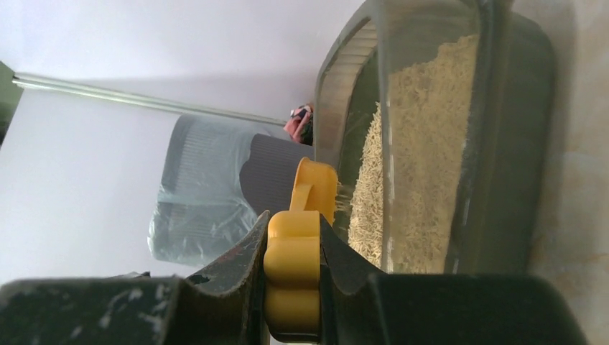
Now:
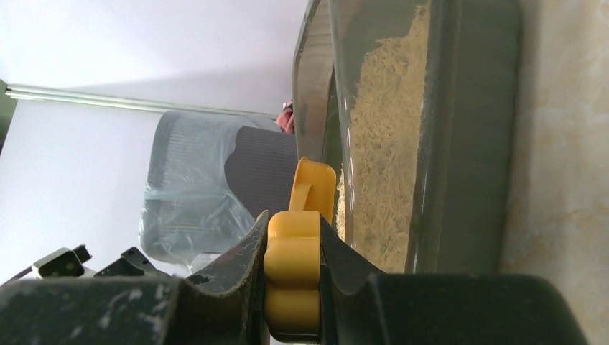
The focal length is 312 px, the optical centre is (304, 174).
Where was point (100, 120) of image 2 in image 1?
[107, 115]
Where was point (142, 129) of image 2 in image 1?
[149, 126]
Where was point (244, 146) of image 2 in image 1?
[259, 154]
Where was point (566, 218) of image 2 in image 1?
[594, 260]
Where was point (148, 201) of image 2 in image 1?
[161, 204]
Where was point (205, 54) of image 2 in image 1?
[218, 57]
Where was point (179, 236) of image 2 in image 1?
[189, 243]
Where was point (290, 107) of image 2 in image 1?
[299, 115]
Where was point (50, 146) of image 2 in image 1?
[55, 138]
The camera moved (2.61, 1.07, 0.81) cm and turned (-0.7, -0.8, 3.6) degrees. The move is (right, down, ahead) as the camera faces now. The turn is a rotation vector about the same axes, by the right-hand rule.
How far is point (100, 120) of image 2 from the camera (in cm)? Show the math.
In image 1: (107, 115)
Lens distortion: small
With the camera's turn undone = (107, 115) rotated by (0.7, 0.8, -3.6) degrees = (109, 124)
Disparity in x = 109 − 100 = 9 px, too small to triangulate
Depth ≈ 99.5 cm
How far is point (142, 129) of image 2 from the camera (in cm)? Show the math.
In image 1: (149, 126)
Lens distortion: small
With the camera's turn undone = (149, 126) rotated by (0.7, 0.8, -3.6) degrees = (151, 132)
Disparity in x = 151 − 142 = 9 px, too small to triangulate
Depth ≈ 101.1 cm
